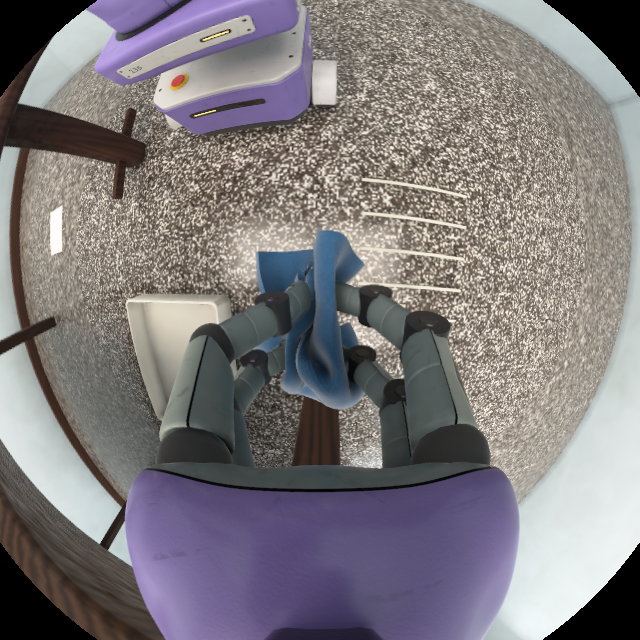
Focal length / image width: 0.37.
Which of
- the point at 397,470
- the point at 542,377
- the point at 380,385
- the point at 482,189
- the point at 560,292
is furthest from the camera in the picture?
the point at 542,377

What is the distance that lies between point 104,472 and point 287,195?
278.0cm

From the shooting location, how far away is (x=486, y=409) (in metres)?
0.735

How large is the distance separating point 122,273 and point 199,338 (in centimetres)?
89.0

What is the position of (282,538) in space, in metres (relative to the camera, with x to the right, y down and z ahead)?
(-0.005, 0.027, 0.020)

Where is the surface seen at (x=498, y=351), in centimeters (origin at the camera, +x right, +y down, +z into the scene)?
(62.8, 11.1, 65.6)

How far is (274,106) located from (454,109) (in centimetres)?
54.6

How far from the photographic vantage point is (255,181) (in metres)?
0.537

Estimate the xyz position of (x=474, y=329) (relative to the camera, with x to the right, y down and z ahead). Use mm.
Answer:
(492, 30, 636)

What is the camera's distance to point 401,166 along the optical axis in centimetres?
50.7

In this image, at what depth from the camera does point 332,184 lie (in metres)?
0.535

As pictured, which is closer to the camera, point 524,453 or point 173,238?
point 173,238

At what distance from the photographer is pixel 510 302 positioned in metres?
0.601

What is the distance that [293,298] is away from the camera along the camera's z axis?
10.9 centimetres

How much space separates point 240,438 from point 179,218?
28.19 inches

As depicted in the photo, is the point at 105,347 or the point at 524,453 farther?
the point at 524,453

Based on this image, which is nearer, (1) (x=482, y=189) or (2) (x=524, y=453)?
(1) (x=482, y=189)

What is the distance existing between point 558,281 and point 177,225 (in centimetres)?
135.1

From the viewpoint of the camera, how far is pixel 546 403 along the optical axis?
73.2cm

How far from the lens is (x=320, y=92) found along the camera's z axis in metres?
0.361

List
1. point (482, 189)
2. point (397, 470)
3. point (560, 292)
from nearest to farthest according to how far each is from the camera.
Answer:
point (397, 470) → point (482, 189) → point (560, 292)

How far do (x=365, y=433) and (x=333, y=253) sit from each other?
0.818 metres

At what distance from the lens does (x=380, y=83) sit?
16.44 inches
